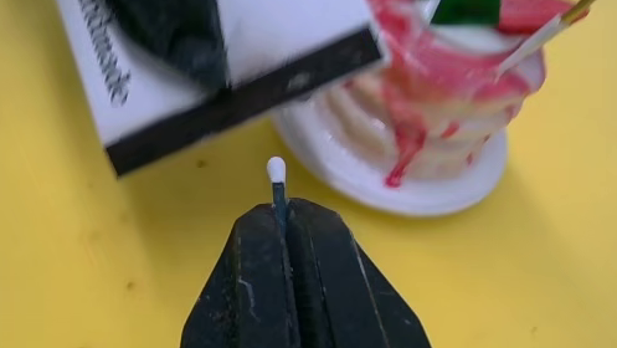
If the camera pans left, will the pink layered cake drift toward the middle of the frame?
no

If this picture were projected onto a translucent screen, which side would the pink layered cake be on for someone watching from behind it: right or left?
left

